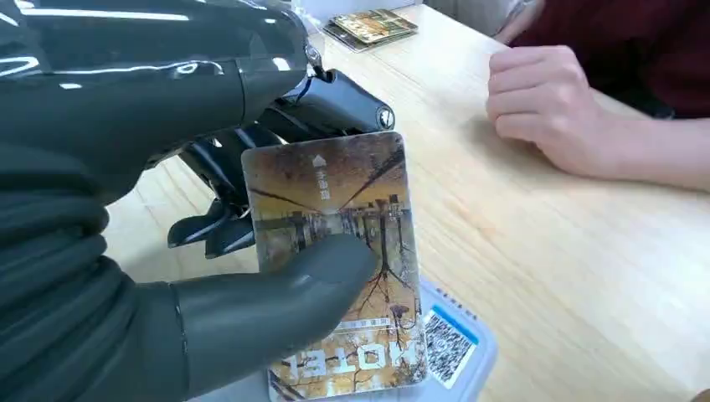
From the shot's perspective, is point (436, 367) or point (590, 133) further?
point (590, 133)

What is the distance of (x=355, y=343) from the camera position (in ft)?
0.404

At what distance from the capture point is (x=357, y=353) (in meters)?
0.123

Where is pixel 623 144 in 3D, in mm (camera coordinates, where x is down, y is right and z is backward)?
(-41, 182, -246)

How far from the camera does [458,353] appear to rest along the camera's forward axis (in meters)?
0.138

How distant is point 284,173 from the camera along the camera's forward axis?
0.124m

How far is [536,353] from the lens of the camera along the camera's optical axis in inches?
6.92

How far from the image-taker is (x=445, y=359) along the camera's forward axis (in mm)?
136

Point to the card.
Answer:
(368, 222)

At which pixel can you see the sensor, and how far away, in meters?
(465,357), 0.138 meters

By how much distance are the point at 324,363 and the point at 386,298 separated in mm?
31

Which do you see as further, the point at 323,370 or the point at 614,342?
the point at 614,342

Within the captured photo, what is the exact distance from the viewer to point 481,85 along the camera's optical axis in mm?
359

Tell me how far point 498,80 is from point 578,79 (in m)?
0.050

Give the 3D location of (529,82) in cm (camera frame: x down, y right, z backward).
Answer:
(-8.3, 11.6, -24.6)

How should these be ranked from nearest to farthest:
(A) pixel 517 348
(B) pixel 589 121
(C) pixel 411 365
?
(C) pixel 411 365 → (A) pixel 517 348 → (B) pixel 589 121

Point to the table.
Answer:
(570, 277)

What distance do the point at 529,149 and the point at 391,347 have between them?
0.764 feet

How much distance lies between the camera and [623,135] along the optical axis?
0.247 meters

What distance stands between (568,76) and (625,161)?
7.4 cm
